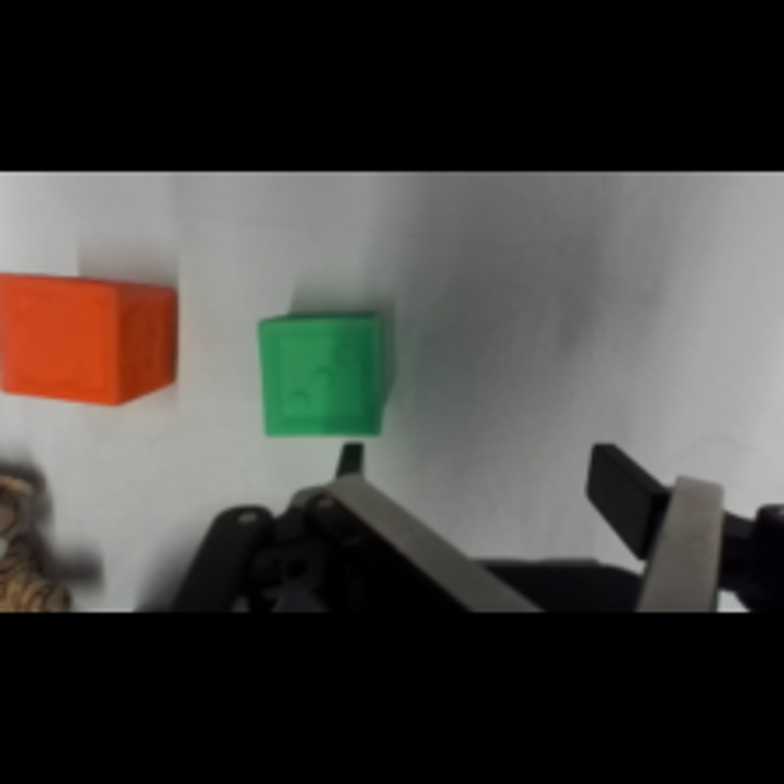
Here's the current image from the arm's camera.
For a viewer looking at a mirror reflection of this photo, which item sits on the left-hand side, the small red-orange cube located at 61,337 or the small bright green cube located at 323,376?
the small bright green cube

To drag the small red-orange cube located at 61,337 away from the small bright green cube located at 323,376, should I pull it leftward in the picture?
yes

